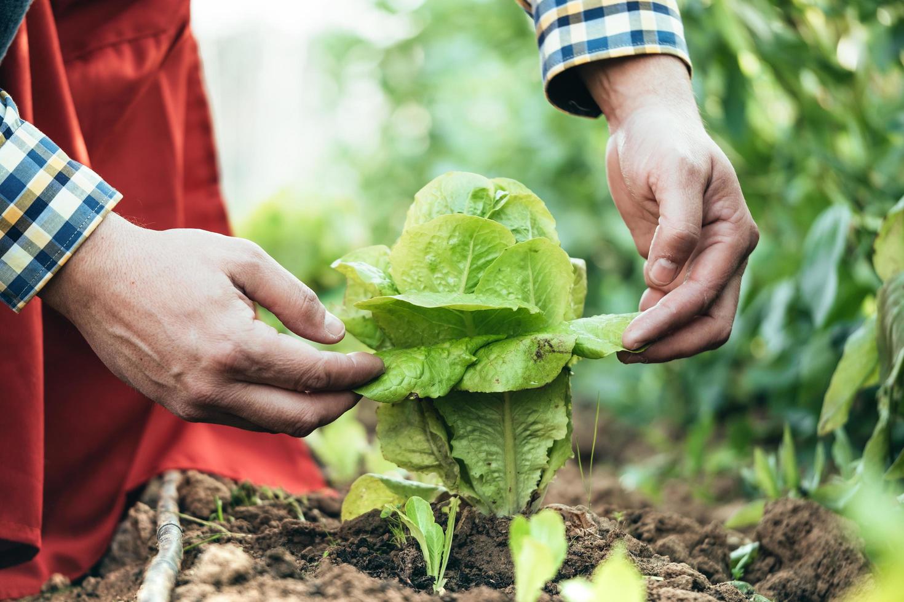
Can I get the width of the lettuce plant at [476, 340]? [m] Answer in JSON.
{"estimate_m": 0.145}
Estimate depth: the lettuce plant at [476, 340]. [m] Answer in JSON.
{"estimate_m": 0.603}
